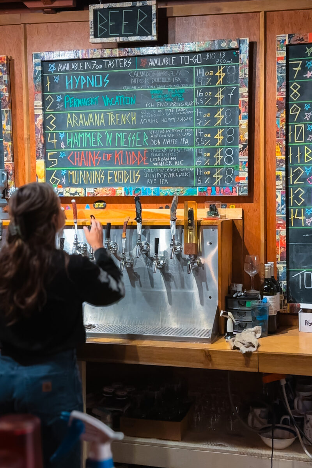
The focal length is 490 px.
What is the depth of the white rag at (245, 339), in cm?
230.3
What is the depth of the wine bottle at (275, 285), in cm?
267.0
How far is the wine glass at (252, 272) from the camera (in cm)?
270.9
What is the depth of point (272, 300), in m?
2.623
